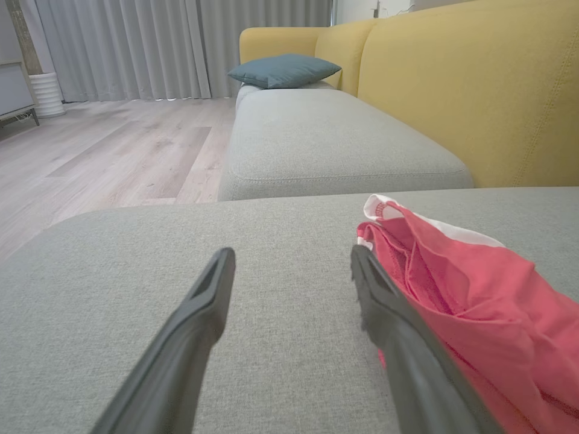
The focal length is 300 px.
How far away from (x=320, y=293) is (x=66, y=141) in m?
2.42

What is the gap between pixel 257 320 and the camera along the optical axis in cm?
22.8

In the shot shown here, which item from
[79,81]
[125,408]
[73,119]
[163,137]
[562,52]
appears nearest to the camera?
[125,408]

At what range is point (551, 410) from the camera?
0.14 m

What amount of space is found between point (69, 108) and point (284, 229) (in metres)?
3.71

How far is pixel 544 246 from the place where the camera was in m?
0.30

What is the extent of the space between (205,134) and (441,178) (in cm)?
183.5

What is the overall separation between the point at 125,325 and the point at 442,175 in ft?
2.08

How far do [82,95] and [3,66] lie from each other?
133.6cm

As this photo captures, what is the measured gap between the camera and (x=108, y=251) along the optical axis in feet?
1.06

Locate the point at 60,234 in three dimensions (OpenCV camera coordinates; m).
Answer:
(-0.292, 0.023, 0.369)

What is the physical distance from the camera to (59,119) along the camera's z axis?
2.60m

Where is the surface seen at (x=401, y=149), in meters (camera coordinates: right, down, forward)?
(0.254, -0.152, 0.672)

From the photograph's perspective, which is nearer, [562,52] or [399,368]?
[399,368]

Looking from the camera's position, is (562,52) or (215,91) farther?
(215,91)

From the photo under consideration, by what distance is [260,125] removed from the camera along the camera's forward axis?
862 mm

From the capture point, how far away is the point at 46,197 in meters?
1.27

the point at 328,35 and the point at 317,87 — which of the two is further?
the point at 328,35

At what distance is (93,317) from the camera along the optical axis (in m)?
0.24

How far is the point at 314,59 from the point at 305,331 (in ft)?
5.89

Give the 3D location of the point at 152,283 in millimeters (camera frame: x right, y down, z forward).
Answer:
(-128, 62, 271)

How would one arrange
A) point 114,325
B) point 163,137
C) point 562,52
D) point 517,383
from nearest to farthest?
point 517,383 < point 114,325 < point 562,52 < point 163,137

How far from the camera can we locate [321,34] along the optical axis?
238.7 cm
